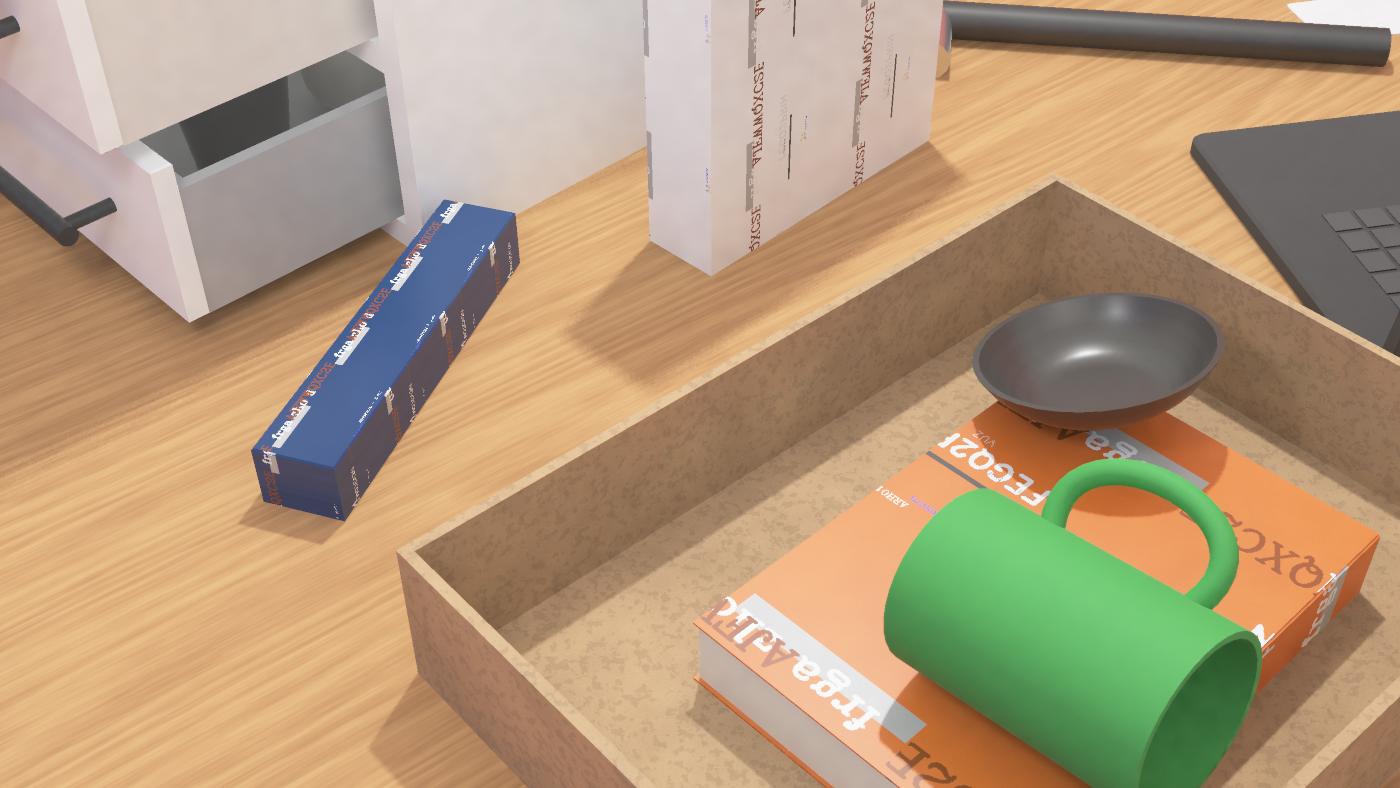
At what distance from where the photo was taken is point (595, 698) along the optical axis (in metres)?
0.696

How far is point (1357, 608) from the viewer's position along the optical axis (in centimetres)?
73.1

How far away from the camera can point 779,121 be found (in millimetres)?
895

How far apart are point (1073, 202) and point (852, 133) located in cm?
15.3

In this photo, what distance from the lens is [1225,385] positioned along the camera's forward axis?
2.712 feet

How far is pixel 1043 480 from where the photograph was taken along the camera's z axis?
74.0 centimetres

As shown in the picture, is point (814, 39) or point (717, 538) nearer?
point (717, 538)

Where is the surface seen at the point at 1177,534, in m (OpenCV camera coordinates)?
(0.203, 0.060, 0.715)

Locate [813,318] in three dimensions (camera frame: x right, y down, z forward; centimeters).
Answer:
(5.2, -3.5, 76.9)

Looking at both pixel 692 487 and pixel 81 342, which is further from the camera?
pixel 81 342

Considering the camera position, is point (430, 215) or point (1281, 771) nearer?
point (1281, 771)

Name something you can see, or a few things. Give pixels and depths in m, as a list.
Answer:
- mug (1079, 632): 0.573 m
- box (386, 362): 0.810 m

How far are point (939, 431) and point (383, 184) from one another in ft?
1.088

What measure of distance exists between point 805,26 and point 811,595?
1.077ft

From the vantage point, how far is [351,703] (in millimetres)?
698

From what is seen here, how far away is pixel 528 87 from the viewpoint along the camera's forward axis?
920 mm

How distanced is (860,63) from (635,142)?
0.154 metres

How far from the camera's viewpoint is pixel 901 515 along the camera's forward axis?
0.725 m
